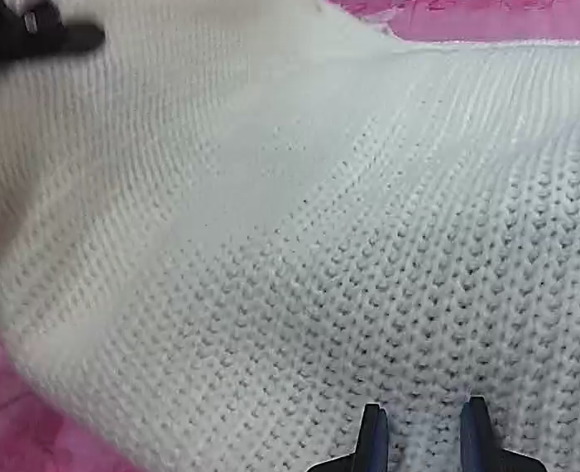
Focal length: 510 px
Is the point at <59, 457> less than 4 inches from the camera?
No
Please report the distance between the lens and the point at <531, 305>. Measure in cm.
11 centimeters
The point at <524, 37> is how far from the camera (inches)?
11 inches
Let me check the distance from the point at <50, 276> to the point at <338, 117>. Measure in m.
0.12 meters
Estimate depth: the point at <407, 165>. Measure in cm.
16 centimeters
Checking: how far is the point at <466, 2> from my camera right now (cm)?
35 centimeters
